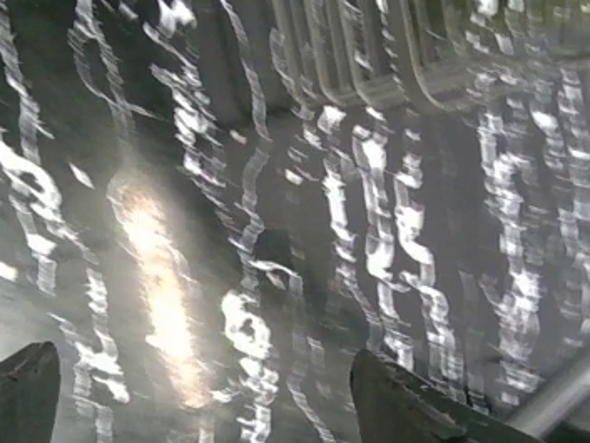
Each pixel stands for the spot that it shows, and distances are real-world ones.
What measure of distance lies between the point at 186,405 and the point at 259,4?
0.236 metres

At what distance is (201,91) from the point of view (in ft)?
1.190

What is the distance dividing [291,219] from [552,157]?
347 mm

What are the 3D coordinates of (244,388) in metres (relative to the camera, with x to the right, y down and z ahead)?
(-0.030, 0.100, 0.382)

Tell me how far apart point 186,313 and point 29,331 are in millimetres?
90

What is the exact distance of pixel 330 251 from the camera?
0.435 m

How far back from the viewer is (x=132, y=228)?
12.99 inches

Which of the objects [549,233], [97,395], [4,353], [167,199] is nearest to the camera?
[4,353]

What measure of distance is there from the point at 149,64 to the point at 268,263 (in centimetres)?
13.5

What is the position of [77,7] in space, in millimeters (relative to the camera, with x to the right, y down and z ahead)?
(-104, -102, 311)

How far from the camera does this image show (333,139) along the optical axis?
43.8 centimetres

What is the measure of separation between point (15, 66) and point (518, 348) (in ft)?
1.635

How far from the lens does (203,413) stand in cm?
36.0

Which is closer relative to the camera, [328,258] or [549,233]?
[328,258]

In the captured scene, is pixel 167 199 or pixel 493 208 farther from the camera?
pixel 493 208

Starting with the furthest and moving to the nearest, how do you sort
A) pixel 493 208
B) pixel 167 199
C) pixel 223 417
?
pixel 493 208, pixel 223 417, pixel 167 199

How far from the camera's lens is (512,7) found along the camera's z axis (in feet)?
1.955

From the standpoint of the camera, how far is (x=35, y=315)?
11.48 inches

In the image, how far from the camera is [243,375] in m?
0.381

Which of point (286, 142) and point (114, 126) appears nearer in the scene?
point (114, 126)

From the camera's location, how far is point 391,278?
0.481 metres

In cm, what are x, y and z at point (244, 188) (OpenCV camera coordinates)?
(-3.0, -1.9, 38.4)

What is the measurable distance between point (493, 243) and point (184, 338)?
0.325 metres
